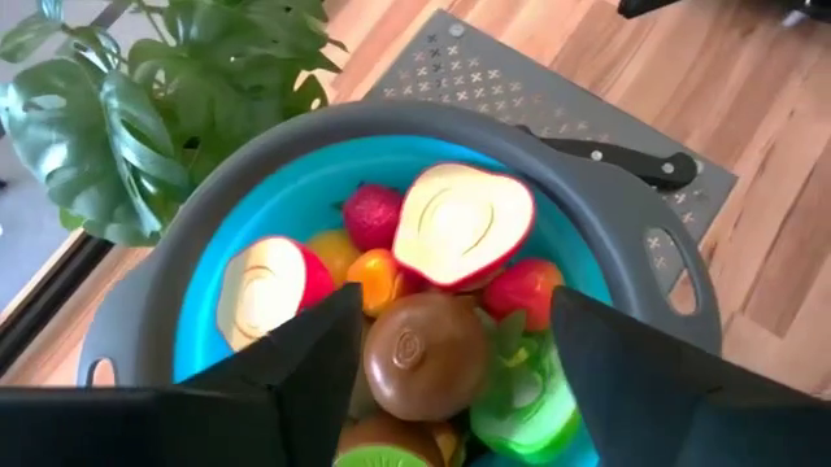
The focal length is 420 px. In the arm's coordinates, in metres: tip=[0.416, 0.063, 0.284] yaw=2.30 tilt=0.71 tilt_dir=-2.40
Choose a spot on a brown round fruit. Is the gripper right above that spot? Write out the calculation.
Brown round fruit: at (425, 350)
Spot straight below the gripper: (447, 333)
Gap right in the image ~ -0.008 m
Gap up in the image ~ -0.006 m
Image right, in the arm's axes = (cos(yaw), sin(yaw)) = (cos(2.30), sin(2.30)) = (-0.666, 0.746)
Image up, in the arm's axes = (-sin(yaw), cos(yaw)) = (-0.746, -0.666)
Move = gap right * image right + gap up * image up = -0.008 * (-0.666, 0.746) + (-0.006) * (-0.746, -0.666) = (0.010, -0.002) m
Target = tip + move = (0.416, 0.063) + (0.010, -0.002) = (0.426, 0.061) m
Distance to move = sqrt(0.010**2 + (-0.002)**2) = 0.010 m
Lined up (within 0.02 m)? 0.010 < 0.02, so yes
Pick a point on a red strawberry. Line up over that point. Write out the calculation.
Red strawberry: at (373, 203)
Spot straight below the gripper: (447, 333)
Gap right in the image ~ -0.032 m
Gap up in the image ~ 0.061 m
Image right, in the arm's axes = (cos(yaw), sin(yaw)) = (cos(2.30), sin(2.30)) = (-0.666, 0.746)
Image up, in the arm's axes = (-sin(yaw), cos(yaw)) = (-0.746, -0.666)
Move = gap right * image right + gap up * image up = -0.032 * (-0.666, 0.746) + 0.061 * (-0.746, -0.666) = (-0.024, -0.064) m
Target = tip + move = (0.416, 0.063) + (-0.024, -0.064) = (0.392, -0.001) m
Distance to move = sqrt((-0.024)**2 + (-0.064)**2) = 0.068 m
Lined up to begin with (within 0.02 m)? 0.068 >= 0.02, so no
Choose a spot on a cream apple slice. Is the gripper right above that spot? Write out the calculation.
Cream apple slice: at (465, 222)
Spot straight below the gripper: (447, 333)
Gap right in the image ~ 0.009 m
Gap up in the image ~ 0.046 m
Image right, in the arm's axes = (cos(yaw), sin(yaw)) = (cos(2.30), sin(2.30)) = (-0.666, 0.746)
Image up, in the arm's axes = (-sin(yaw), cos(yaw)) = (-0.746, -0.666)
Move = gap right * image right + gap up * image up = 0.009 * (-0.666, 0.746) + 0.046 * (-0.746, -0.666) = (-0.040, -0.024) m
Target = tip + move = (0.416, 0.063) + (-0.040, -0.024) = (0.376, 0.039) m
Distance to move = sqrt((-0.040)**2 + (-0.024)**2) = 0.047 m
Lined up (within 0.02 m)? 0.047 >= 0.02, so no
